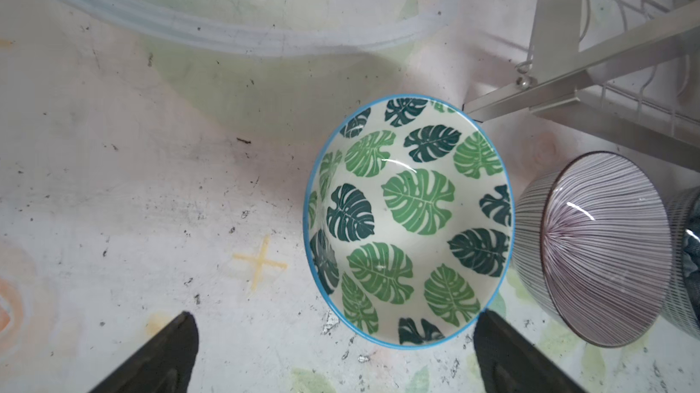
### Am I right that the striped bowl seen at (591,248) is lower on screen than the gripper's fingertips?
No.

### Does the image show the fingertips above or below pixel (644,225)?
Below.

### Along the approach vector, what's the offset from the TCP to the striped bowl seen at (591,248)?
10.7cm.

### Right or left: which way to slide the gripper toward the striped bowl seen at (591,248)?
Right.

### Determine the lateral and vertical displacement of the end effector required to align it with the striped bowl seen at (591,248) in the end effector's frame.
19.7cm right; 6.3cm down.

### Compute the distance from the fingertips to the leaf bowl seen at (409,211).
11.8cm.

